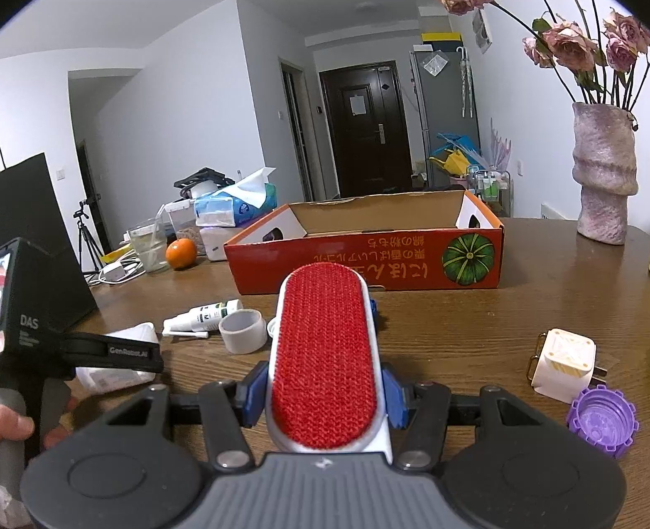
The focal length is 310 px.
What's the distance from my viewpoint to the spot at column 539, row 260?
13.8 inches
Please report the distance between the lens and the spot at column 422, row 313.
11.4 inches
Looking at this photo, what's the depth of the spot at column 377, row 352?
5.0 inches
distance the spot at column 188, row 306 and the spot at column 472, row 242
14.3 inches
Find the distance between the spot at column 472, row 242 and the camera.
11.4 inches
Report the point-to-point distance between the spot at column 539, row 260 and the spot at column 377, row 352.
13.9 inches
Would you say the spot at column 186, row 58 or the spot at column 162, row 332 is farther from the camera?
the spot at column 186, row 58
